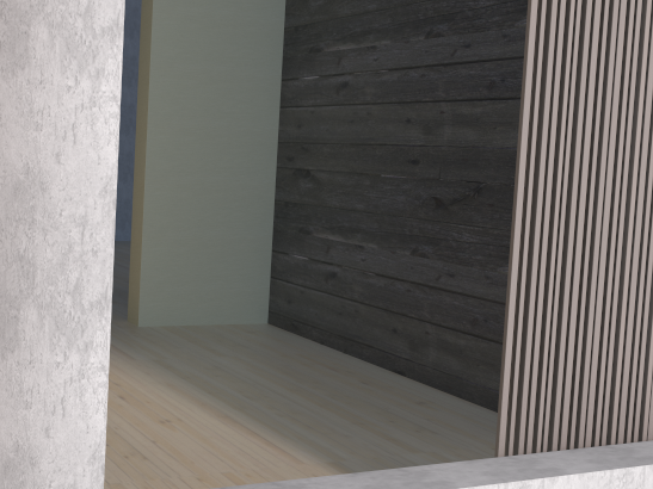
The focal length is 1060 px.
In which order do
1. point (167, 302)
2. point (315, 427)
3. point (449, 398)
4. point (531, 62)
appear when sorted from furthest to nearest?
1. point (167, 302)
2. point (449, 398)
3. point (315, 427)
4. point (531, 62)

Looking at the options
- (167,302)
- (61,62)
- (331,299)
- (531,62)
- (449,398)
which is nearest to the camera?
(61,62)

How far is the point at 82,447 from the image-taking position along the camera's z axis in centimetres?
199

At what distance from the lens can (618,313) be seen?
2897 mm

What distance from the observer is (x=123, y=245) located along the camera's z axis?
35.5ft

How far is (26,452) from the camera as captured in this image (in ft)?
6.37

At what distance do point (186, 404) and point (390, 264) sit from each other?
1357mm

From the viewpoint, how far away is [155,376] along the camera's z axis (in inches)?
184

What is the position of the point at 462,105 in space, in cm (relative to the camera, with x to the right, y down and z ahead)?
(59, -60, 458)

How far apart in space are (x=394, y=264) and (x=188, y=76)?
174 cm

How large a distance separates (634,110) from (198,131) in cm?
352

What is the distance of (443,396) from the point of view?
4.58 m

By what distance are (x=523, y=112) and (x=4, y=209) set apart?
1347 mm

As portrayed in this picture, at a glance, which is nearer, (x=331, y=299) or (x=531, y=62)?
(x=531, y=62)

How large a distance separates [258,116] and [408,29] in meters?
1.44

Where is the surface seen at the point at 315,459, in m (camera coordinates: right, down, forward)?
(-0.03, 0.71, 3.52)

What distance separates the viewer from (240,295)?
6219mm

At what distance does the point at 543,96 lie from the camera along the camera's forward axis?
270cm

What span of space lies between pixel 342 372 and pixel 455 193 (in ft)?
3.37

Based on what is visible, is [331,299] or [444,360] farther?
[331,299]

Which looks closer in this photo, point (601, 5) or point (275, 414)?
point (601, 5)

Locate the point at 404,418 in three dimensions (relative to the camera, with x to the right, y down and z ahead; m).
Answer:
(0.31, 0.68, 4.16)

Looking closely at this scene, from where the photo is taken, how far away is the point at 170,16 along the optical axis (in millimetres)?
5857
